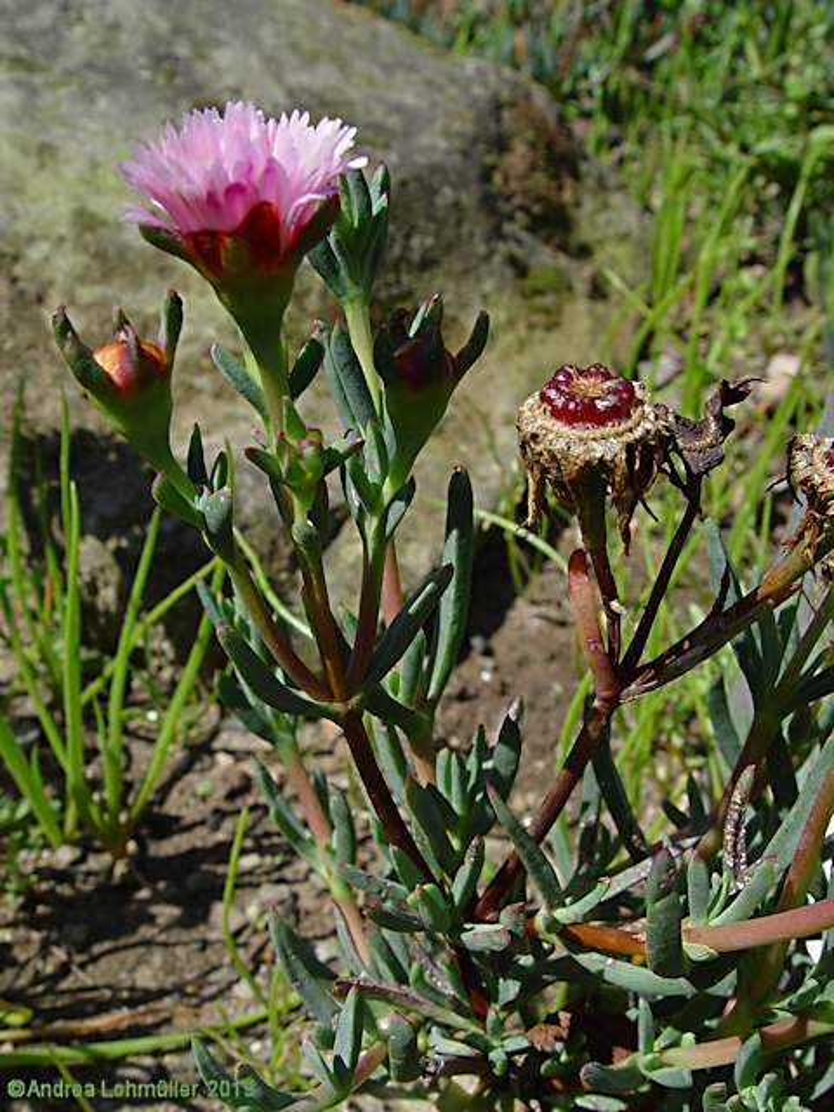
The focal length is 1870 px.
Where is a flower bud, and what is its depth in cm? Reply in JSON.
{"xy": [421, 374], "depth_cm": 22.0}
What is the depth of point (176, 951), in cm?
37.5
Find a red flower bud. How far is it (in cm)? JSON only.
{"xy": [129, 377], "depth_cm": 21.4}
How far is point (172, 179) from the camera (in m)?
0.204
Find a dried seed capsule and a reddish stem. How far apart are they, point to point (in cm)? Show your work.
Dried seed capsule: at (591, 445), depth ≈ 22.0 cm
Reddish stem: at (549, 805), depth ≈ 26.8 cm
Difference across the image ≈ 4.9 cm
Depth difference = 26.8 - 22.0 = 4.8 cm
Total distance = √(difference across the image² + depth difference²) = √(4.9² + 4.8²) = 6.9 cm
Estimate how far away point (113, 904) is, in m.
0.386
